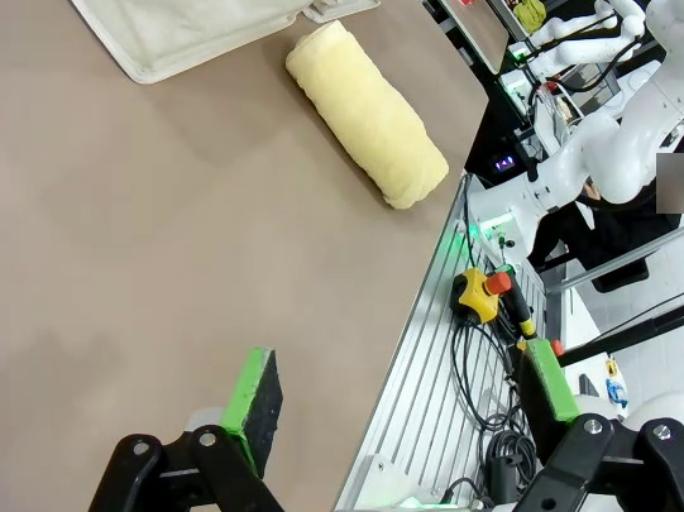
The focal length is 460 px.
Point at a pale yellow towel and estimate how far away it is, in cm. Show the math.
Pixel: (376, 125)
Edge pixels: (305, 37), (428, 191)
Size in pixels = √((428 - 305)² + (191 - 37)²) = 197 px
Physical size ≈ 20.8 cm
Distance = focal length × physical size / size in pixels = 460 × 20.8 / 197 = 48.6 cm
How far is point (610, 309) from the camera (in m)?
2.600
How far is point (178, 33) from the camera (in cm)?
29.0
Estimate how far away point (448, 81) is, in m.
0.892
